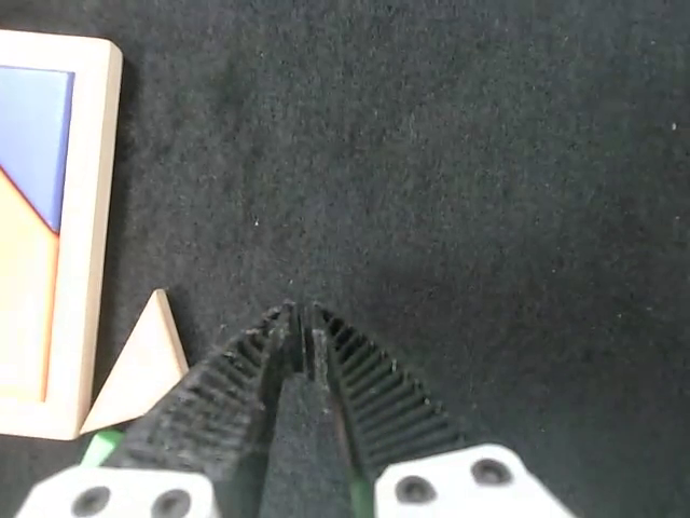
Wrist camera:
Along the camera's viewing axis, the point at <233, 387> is 9.9 cm out.
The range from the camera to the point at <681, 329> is 16.5 cm.
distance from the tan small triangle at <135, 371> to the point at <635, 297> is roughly 16.7 cm
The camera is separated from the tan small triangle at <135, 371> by 16.0 cm.
